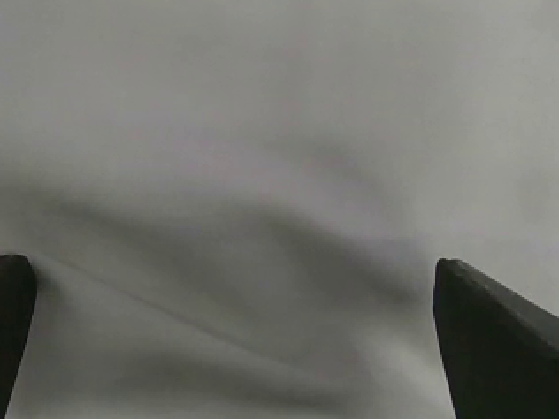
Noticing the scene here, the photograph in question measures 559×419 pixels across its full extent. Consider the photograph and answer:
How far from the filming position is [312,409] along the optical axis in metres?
0.176

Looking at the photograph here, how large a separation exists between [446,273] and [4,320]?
0.286 ft

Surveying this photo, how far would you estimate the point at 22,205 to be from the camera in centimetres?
14.8

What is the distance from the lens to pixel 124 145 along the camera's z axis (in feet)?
0.485

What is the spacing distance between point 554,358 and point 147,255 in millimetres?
92

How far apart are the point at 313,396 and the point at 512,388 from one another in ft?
0.254

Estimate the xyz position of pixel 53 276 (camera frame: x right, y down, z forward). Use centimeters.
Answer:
(-5.0, 1.5, 15.4)

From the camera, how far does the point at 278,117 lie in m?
0.151

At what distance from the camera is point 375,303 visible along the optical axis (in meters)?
0.169

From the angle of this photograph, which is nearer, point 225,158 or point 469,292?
point 469,292

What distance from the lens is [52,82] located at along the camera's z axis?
0.463 feet

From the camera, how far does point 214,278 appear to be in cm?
16.0

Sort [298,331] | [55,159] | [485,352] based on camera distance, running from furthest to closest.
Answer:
[298,331], [55,159], [485,352]

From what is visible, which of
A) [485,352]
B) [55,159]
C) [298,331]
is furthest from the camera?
[298,331]

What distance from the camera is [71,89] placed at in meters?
0.142

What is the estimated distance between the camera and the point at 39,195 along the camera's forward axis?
0.148 m

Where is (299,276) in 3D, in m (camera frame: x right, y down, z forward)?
(0.005, 0.016, 0.164)

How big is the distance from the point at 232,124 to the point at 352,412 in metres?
0.081

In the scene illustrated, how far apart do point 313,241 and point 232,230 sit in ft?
0.063

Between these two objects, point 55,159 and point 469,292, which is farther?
point 55,159

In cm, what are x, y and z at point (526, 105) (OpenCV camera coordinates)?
(5.7, -2.4, 15.9)

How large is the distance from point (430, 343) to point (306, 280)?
0.122 feet
